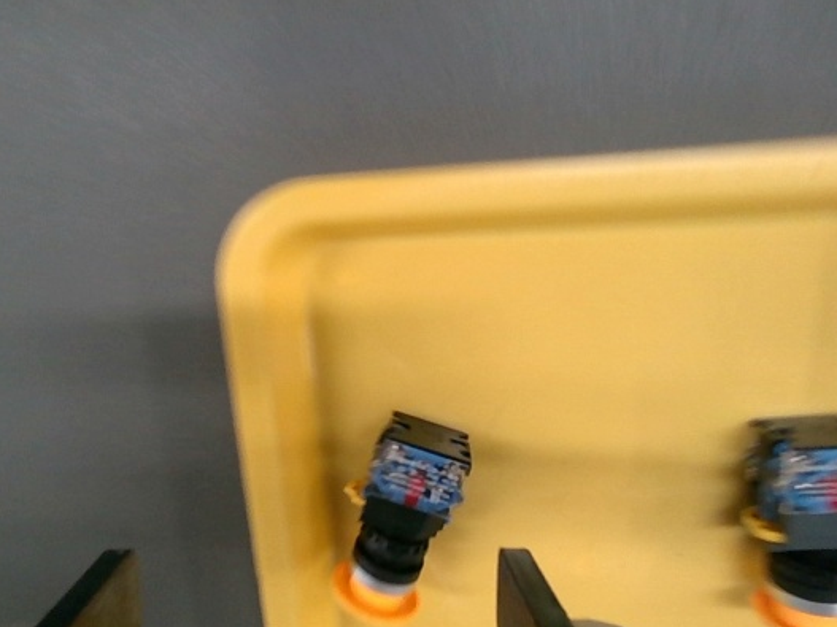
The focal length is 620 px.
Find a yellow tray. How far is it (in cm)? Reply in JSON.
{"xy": [597, 313], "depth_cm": 23.3}
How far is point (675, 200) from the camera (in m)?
0.201
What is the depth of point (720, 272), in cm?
22.2
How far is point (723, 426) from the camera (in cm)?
23.8
